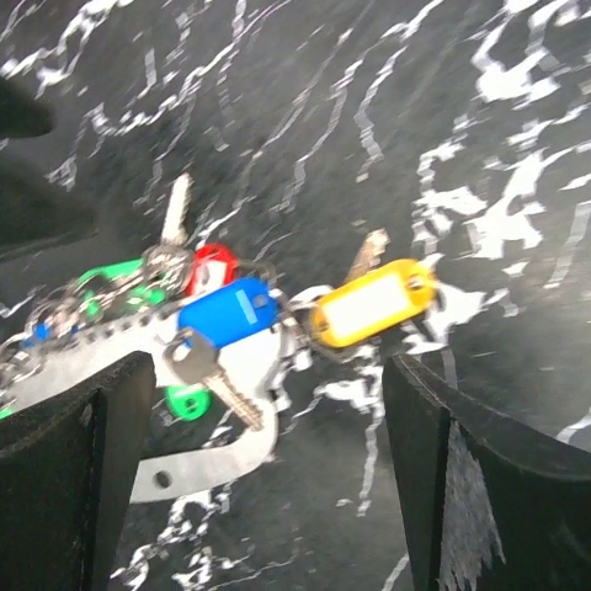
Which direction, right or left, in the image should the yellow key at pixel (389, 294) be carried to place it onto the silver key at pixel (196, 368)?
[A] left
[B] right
[A]
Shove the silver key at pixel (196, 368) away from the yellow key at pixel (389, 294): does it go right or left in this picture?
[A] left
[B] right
[A]
